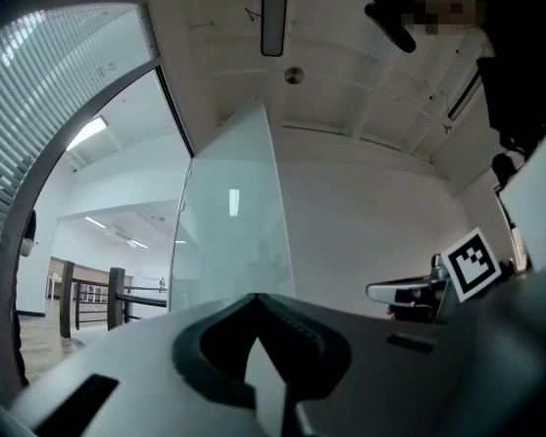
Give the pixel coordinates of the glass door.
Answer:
[236, 216]

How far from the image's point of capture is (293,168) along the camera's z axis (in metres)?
1.703

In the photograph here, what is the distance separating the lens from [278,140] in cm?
207.9

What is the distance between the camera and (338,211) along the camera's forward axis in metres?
1.532

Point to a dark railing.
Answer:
(93, 299)

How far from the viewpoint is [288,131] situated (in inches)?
87.11

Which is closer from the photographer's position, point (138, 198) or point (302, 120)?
point (138, 198)

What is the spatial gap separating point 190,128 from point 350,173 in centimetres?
187.3

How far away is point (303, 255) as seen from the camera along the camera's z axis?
1304 mm

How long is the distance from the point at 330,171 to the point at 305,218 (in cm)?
75.9

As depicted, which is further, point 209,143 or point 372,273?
point 372,273

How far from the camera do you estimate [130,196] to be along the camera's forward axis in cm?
151.6

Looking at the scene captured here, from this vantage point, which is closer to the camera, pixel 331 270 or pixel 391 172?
pixel 331 270

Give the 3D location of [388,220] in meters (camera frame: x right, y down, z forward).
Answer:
(1.401, 0.027, 1.572)

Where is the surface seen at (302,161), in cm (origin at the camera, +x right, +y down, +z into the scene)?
(37.8, -72.3, 179.7)

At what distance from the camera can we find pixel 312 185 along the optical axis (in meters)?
1.624

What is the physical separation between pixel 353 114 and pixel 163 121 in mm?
3214

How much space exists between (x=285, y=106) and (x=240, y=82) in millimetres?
787

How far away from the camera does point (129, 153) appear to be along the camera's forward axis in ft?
5.981
